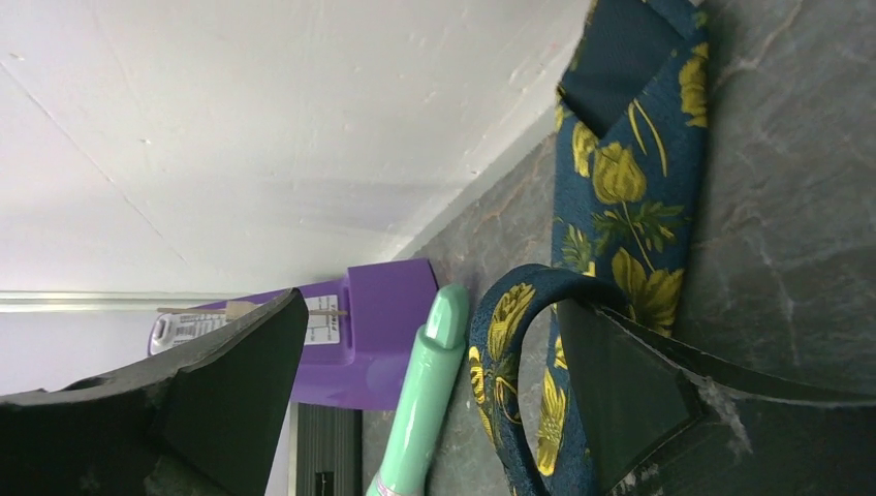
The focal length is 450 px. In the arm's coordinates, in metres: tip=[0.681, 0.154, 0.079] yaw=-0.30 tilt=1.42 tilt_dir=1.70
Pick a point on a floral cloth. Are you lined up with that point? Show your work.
Floral cloth: at (628, 169)
Going straight down, the gripper lands at: (589, 306)
Error right in the picture ≈ 0.044 m
Error up in the picture ≈ 0.036 m
Picture right, in the arm's axes = (cos(yaw), sin(yaw)) = (cos(-0.30), sin(-0.30)) = (0.955, -0.296)
Picture up, in the arm's axes = (-sin(yaw), cos(yaw)) = (0.296, 0.955)
Move = error right * picture right + error up * picture up = 0.044 * (0.955, -0.296) + 0.036 * (0.296, 0.955) = (0.053, 0.021) m
Target = tip + move = (0.681, 0.154) + (0.053, 0.021) = (0.734, 0.175) m
Distance to move = sqrt(0.053^2 + 0.021^2) = 0.057 m
Lined up (within 0.02 m)? 0.057 >= 0.02, so no
